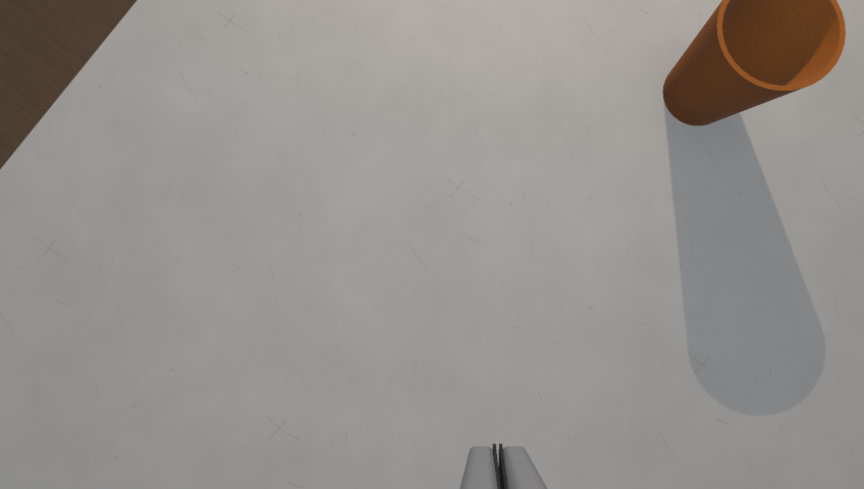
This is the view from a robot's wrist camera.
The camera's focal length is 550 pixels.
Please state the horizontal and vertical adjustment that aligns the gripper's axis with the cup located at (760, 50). right: 19.3 cm and up: 7.9 cm
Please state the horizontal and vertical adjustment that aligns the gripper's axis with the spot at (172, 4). left: 21.8 cm and up: 10.9 cm
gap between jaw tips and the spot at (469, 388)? approx. 26.7 cm
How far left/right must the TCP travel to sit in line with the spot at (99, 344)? left: 25.8 cm
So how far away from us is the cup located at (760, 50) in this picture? approx. 35.9 cm
